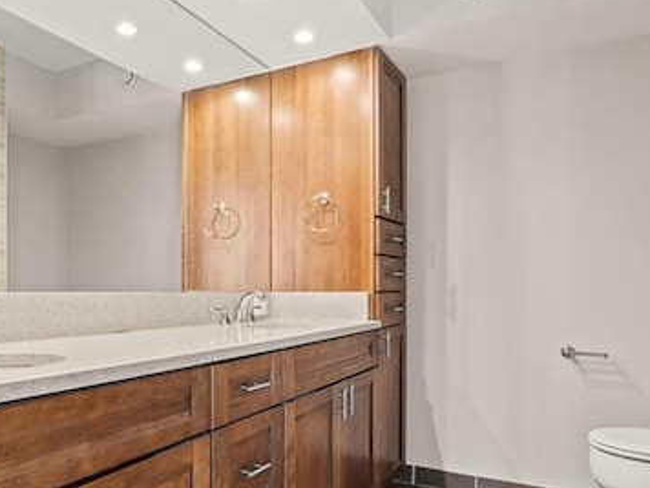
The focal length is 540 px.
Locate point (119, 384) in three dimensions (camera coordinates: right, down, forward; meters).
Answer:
(-0.39, 0.27, 0.96)

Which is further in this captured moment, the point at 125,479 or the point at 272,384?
the point at 272,384

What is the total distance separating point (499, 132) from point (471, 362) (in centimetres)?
110

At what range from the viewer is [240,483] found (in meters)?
1.32

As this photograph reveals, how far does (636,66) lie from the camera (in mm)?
2585

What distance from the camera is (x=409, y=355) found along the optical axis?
2.81 metres

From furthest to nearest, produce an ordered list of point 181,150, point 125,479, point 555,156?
point 555,156 → point 181,150 → point 125,479

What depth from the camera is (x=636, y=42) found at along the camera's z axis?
2597 millimetres

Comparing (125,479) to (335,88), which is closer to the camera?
(125,479)

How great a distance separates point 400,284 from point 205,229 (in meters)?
1.02

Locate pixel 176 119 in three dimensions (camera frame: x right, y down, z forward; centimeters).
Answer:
(-62, -51, 221)

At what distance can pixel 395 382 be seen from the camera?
2.66 m

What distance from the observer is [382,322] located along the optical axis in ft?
8.14

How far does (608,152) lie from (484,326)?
2.96 feet

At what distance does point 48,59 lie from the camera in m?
1.55

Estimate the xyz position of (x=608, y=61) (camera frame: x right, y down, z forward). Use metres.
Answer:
(1.19, -0.77, 2.62)

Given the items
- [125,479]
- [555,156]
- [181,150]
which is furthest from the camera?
[555,156]

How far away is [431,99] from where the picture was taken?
2888mm

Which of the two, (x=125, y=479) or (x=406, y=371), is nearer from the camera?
(x=125, y=479)

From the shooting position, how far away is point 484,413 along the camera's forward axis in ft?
8.74

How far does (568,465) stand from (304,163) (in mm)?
1810

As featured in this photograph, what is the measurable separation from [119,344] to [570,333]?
2.03 metres

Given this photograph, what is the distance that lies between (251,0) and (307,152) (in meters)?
0.72
